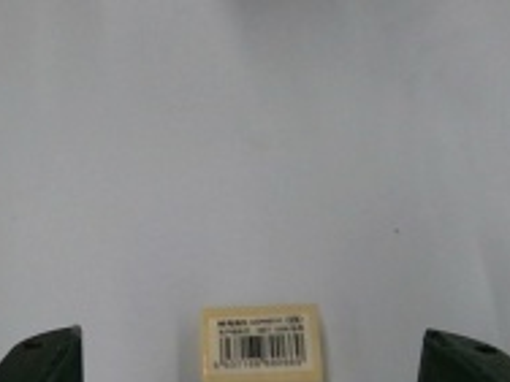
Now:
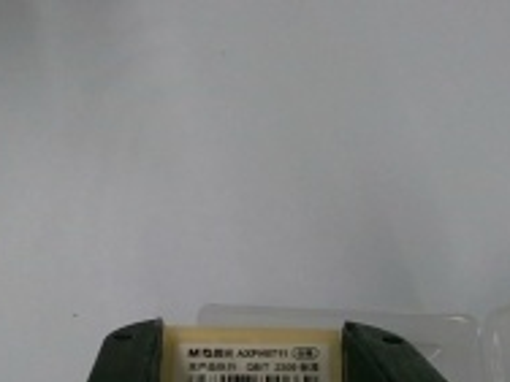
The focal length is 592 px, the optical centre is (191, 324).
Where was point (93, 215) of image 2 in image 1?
[405, 144]
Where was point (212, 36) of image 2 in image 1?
out of view
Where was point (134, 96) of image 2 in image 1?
[432, 38]
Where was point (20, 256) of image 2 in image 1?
[336, 177]
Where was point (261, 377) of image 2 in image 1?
moved
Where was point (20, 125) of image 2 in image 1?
[323, 61]
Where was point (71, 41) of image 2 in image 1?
out of view
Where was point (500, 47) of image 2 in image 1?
out of view
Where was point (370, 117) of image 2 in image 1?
out of view
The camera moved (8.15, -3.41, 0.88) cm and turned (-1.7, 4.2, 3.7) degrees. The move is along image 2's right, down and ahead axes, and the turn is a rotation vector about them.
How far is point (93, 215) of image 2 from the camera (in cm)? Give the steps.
Same point in image 1: (405, 144)
Lens distortion: small
Corrected for the turn = (405, 144) rotated by (1.7, -4.2, -3.7) degrees = (347, 117)
Shift in x = 347 - 93 = 254 px
Pixels from centre = 347 - 191 = 156 px
Depth = (focal length * move right - pixels from centre * move ahead) / shift = (592 * 8.15 - 156 * 0.88) / 254 = (4824.8 - 137.28) / 254 = 4687.52 / 254 = 18.5 cm
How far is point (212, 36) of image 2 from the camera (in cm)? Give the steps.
Same point in image 1: out of view, so can't triangulate
Depth ≈ 20.5 cm
